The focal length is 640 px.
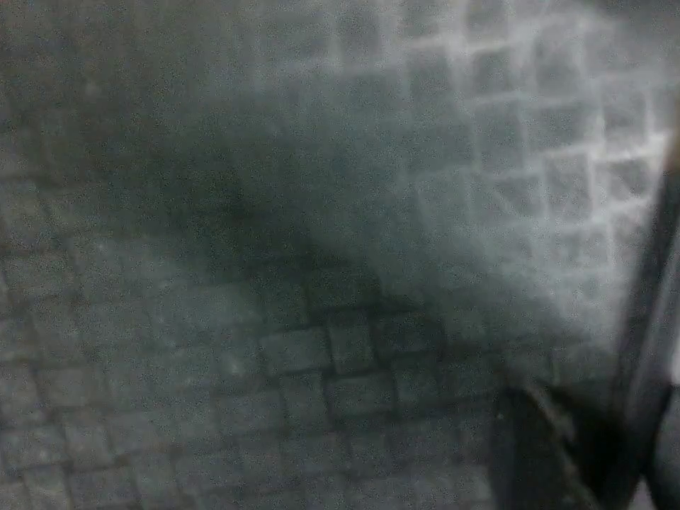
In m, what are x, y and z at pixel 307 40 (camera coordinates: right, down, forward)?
(-0.006, -0.038, 0.113)

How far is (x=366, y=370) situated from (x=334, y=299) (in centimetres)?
1.6

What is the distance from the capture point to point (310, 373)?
12.6 centimetres

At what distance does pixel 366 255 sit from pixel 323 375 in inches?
1.01

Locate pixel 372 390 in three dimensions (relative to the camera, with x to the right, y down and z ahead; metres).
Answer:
(0.007, 0.027, 0.127)

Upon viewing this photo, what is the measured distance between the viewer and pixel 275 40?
0.373 ft

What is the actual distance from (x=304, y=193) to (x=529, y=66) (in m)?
0.05

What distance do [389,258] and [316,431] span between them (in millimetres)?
38

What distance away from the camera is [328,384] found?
4.98 inches

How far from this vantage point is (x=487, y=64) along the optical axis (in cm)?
11.4

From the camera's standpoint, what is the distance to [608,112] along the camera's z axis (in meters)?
0.12

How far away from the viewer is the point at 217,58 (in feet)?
0.38

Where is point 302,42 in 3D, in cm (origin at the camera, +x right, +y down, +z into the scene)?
(-0.7, -3.7, 11.4)

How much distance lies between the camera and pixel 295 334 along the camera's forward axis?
12.5 centimetres

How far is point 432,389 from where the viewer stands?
12.6cm

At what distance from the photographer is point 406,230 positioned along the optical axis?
0.12 meters

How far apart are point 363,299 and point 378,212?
0.67 inches

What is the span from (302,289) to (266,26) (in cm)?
4.8
